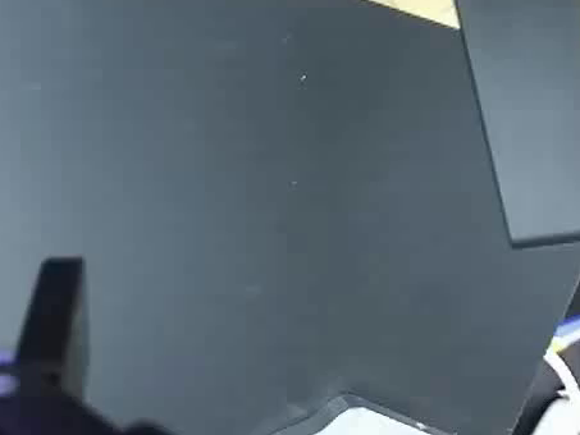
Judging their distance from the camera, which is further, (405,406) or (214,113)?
(405,406)

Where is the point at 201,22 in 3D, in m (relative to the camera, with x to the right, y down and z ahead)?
(-0.052, -0.114, 0.541)

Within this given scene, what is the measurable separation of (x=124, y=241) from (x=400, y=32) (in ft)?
0.699

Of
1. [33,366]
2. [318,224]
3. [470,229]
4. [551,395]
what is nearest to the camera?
[33,366]

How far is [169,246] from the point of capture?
0.583 metres

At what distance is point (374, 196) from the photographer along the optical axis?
62.3cm

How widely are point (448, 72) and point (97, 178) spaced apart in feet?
0.763

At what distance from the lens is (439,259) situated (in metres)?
0.658

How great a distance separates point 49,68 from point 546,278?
384 mm

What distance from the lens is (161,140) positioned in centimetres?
55.7

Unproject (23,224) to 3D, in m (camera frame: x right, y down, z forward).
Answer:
(-0.159, 0.004, 0.544)

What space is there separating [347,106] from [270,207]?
0.079 metres

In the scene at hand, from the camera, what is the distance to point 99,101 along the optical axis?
0.535m

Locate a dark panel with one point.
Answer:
[523,14]

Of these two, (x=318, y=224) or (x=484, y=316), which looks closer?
(x=318, y=224)

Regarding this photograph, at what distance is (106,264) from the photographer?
572 millimetres

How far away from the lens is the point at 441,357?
27.11 inches

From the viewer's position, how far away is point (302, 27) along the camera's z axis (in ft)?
1.850
